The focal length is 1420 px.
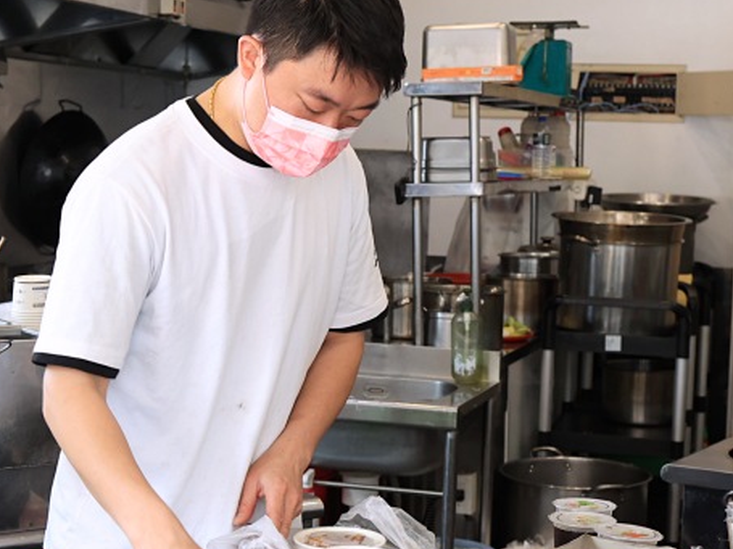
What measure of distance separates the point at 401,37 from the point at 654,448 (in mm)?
3981

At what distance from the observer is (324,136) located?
2.19 m

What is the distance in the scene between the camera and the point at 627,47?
25.2 feet

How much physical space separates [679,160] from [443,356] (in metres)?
3.43

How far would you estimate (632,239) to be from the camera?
5.72 metres

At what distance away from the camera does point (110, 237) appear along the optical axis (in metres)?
2.06

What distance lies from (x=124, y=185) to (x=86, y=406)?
34cm

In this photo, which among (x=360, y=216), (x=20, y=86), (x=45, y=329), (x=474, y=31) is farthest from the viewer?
(x=20, y=86)

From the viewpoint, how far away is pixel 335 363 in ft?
8.00

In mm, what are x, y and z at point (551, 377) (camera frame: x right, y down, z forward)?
(785, 438, 6021)

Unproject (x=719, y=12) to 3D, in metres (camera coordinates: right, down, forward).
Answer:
(1.86, -1.38, 7.55)

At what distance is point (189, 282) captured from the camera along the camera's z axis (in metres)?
2.15

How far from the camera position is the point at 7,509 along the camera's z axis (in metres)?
3.14

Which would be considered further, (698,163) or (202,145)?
(698,163)

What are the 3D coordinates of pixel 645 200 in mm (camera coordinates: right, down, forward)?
(1412, -375, 7230)

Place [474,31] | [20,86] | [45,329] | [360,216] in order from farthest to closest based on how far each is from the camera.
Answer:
[20,86] > [474,31] > [360,216] > [45,329]

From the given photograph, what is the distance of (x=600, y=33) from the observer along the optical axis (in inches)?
304

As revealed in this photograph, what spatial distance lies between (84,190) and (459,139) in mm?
3000

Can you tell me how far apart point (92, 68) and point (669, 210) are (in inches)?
122

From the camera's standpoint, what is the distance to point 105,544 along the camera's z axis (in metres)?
2.18

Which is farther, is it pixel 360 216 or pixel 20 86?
pixel 20 86

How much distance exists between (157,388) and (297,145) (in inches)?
17.1
